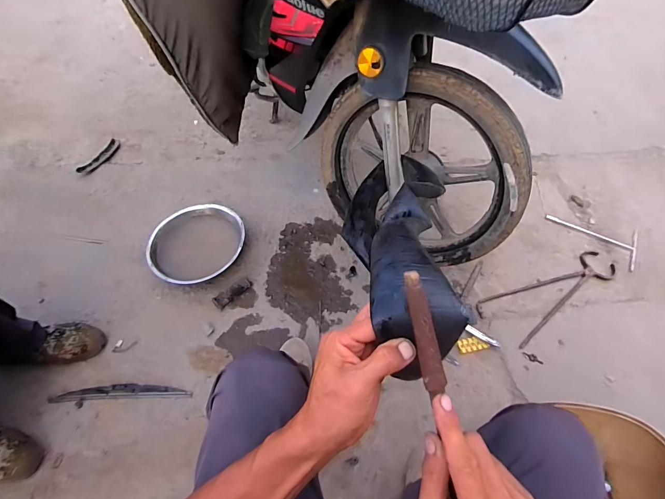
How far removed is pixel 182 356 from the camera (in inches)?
36.00

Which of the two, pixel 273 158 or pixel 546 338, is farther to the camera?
pixel 273 158

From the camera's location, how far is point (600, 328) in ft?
3.25

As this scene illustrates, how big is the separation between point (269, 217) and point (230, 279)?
0.827 feet

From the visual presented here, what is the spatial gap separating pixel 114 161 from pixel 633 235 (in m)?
1.88

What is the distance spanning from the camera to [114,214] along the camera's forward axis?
118.5cm

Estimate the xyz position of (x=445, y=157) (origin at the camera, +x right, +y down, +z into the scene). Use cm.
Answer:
(44.0, -35.5, 138.7)

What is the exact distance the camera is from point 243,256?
110.0cm

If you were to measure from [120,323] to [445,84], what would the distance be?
1003mm

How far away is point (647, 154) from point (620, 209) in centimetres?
36.3

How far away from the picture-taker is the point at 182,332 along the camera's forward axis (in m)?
0.94

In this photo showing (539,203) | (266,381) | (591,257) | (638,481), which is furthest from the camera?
(539,203)

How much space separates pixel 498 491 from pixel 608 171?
1525 mm

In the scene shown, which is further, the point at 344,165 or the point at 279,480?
the point at 344,165

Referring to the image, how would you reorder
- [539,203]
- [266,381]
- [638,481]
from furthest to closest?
[539,203] > [638,481] > [266,381]

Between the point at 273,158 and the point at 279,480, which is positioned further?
the point at 273,158

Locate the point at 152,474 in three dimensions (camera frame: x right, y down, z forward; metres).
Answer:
(-0.416, 0.519, 0.802)

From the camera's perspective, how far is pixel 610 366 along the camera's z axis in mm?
925

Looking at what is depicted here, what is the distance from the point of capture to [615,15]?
1.92m

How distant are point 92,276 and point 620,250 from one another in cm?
165.9

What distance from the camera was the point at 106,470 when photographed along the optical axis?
755 mm

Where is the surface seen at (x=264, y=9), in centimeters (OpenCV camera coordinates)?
(-15.2, -53.4, 80.5)

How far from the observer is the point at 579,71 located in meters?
1.72
